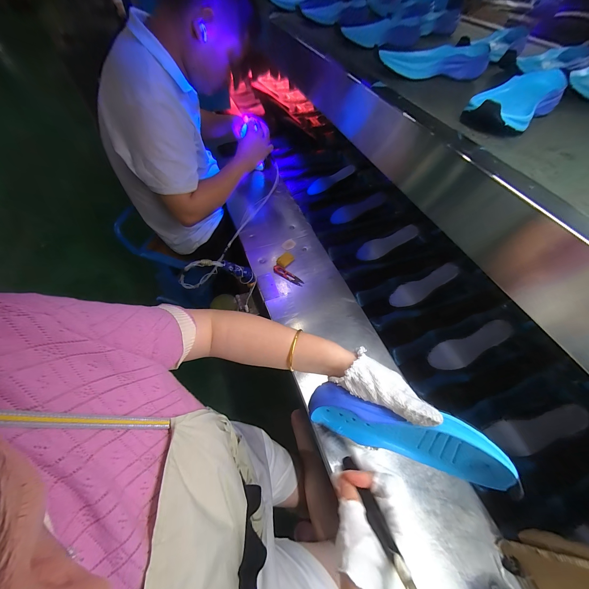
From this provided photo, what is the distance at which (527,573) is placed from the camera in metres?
0.385

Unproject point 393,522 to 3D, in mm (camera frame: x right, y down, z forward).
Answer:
(89, 207, 227)

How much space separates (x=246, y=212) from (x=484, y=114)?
0.661m

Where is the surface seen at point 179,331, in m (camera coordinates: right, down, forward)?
(-0.137, 0.044, 0.298)

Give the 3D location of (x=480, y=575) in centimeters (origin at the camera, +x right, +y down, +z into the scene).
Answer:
(30.1, 45.6, 40.7)

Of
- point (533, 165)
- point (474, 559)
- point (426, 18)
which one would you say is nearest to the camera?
point (533, 165)

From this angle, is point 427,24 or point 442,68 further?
point 427,24

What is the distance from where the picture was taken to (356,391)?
0.316 meters

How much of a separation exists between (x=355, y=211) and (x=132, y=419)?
918 mm

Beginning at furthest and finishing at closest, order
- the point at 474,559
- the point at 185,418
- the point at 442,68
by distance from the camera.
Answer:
the point at 442,68 > the point at 474,559 > the point at 185,418

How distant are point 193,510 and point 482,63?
0.836 metres

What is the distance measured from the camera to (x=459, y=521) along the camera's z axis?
43.9 centimetres

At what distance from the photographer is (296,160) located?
46.45 inches

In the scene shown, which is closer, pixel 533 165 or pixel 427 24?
pixel 533 165

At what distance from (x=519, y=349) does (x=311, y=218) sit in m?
0.749

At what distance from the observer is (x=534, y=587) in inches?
14.90

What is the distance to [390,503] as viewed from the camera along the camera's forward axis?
23.6 cm

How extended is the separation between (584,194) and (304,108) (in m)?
1.708

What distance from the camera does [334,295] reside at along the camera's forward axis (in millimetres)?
702

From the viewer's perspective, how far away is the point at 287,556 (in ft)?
1.492

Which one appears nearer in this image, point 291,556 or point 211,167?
point 291,556

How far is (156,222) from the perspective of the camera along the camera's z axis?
900mm

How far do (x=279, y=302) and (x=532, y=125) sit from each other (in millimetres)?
582
